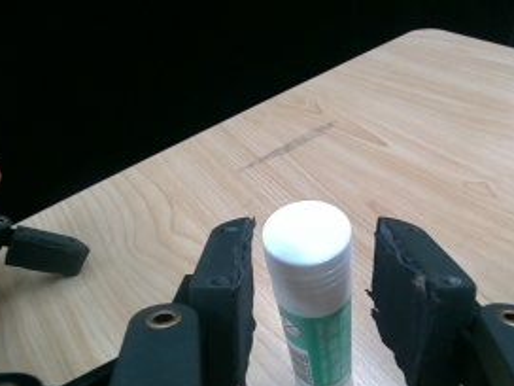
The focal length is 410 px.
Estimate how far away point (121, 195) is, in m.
0.30
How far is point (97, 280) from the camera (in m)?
0.24
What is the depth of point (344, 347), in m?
0.14
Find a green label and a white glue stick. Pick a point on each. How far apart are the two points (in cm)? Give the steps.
Green label: pixel (318, 335), depth ≈ 13.2 cm
White glue stick: pixel (307, 228), depth ≈ 11.5 cm
Gap across the image ≈ 3.5 cm
Depth gap = 13.2 − 11.5 = 1.7 cm
Straight-line distance = √(gap across the image² + depth gap²) = √(3.5² + 1.7²) = 3.9 cm
